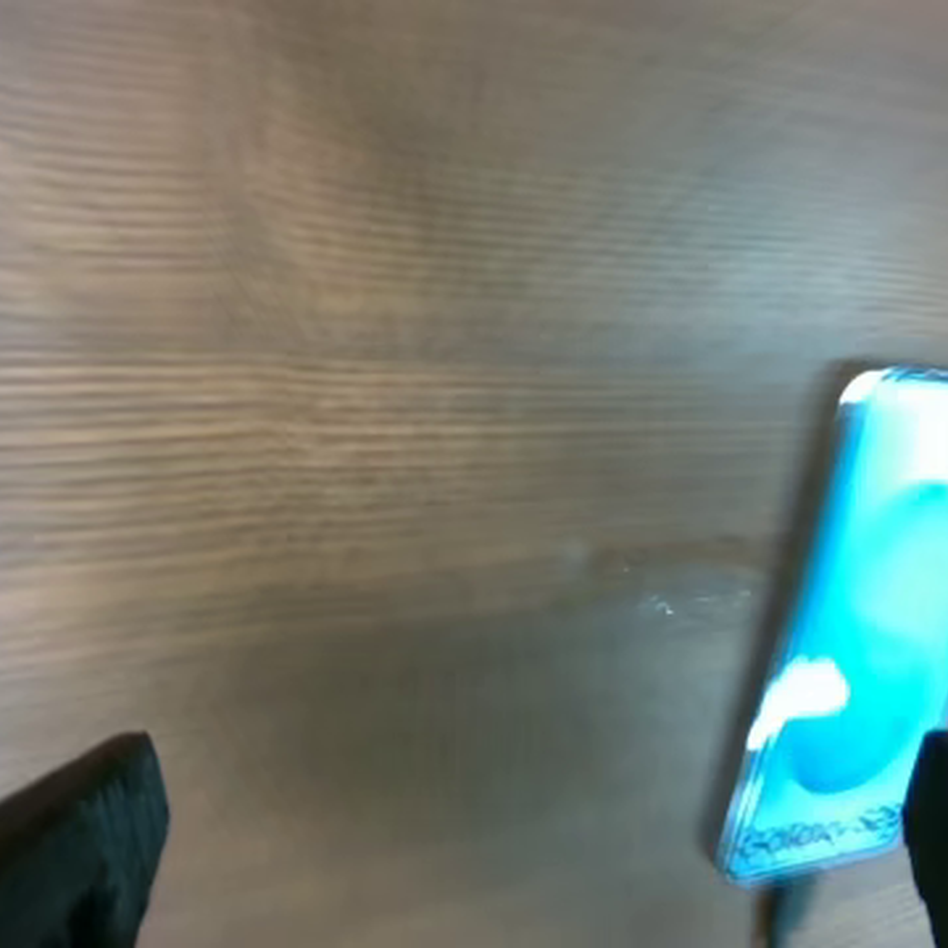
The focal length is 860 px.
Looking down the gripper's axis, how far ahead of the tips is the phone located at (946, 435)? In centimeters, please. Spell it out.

Twelve centimetres

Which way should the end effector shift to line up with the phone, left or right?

Right

